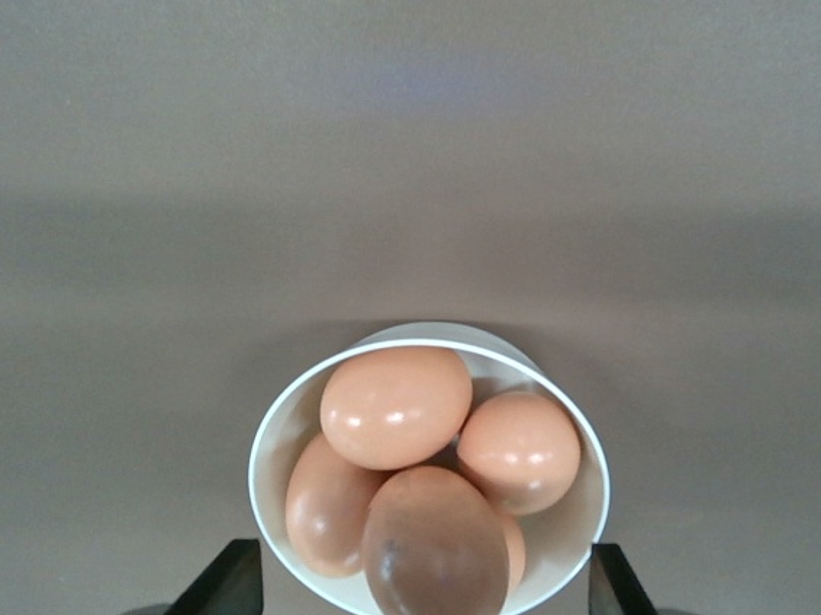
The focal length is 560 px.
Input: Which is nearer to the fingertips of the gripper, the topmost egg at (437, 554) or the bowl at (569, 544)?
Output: The topmost egg.
